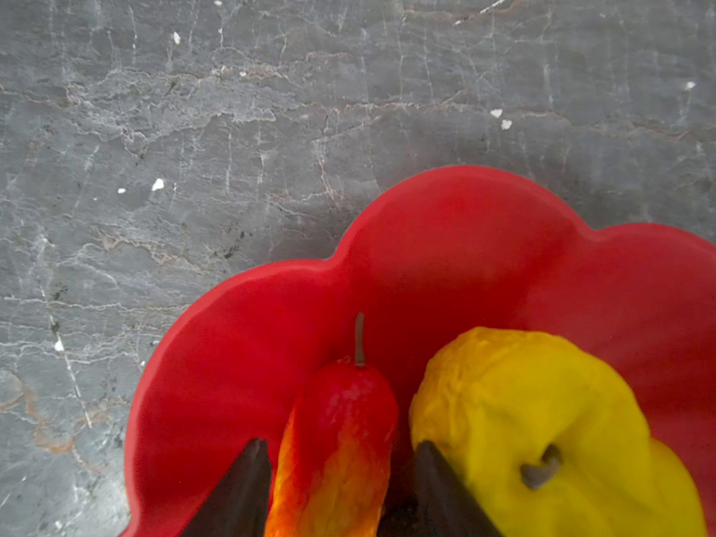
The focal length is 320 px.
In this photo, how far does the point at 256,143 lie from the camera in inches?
5.88

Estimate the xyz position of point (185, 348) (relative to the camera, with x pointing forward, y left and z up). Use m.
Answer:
(0.093, 0.052, -0.022)

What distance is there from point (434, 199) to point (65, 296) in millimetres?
159

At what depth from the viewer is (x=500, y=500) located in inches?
3.22

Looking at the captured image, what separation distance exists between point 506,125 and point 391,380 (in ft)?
0.432

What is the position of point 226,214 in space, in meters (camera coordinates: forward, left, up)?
(0.145, 0.061, 0.023)

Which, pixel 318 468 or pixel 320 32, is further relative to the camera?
pixel 320 32

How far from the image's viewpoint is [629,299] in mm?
123

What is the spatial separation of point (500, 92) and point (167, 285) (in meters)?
0.184

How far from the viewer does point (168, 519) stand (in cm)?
9.1

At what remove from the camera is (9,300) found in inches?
5.17

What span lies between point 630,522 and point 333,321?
9.7cm

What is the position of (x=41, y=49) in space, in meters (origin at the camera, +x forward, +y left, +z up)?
(0.143, 0.148, 0.096)

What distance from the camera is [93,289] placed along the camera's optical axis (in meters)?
0.135

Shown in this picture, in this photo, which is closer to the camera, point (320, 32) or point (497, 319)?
point (497, 319)

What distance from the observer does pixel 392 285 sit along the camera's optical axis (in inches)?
4.80

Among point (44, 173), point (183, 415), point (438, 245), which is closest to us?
point (183, 415)

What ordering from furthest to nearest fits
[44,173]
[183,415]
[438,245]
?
[44,173]
[438,245]
[183,415]

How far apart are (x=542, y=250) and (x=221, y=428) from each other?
0.127 m

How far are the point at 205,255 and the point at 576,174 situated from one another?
0.611ft

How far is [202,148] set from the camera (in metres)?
0.146

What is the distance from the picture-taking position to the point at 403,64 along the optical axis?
0.161 m

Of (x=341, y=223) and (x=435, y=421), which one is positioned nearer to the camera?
(x=435, y=421)
